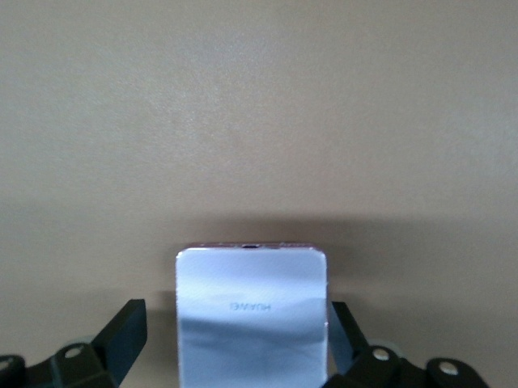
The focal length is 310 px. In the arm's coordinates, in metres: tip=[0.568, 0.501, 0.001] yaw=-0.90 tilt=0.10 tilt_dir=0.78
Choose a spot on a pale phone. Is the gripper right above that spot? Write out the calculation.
Pale phone: pixel (252, 319)
Spot straight below the gripper: (240, 309)
Offset right in the image ≈ 0.006 m
Offset up in the image ≈ 0.001 m
Image right, in the arm's axes = (cos(yaw), sin(yaw)) = (cos(-0.90), sin(-0.90)) = (0.622, -0.783)
Image up, in the arm's axes = (-sin(yaw), cos(yaw)) = (0.783, 0.622)
Move = offset right · image right + offset up · image up = 0.006 · (0.622, -0.783) + 0.001 · (0.783, 0.622) = (0.005, -0.004) m
Goal = tip + move = (0.568, 0.501) + (0.005, -0.004) = (0.573, 0.497) m
Length of the move = √(0.005² + (-0.004)²) = 0.006 m
Lined up (within 0.02 m)? 0.006 < 0.02, so yes
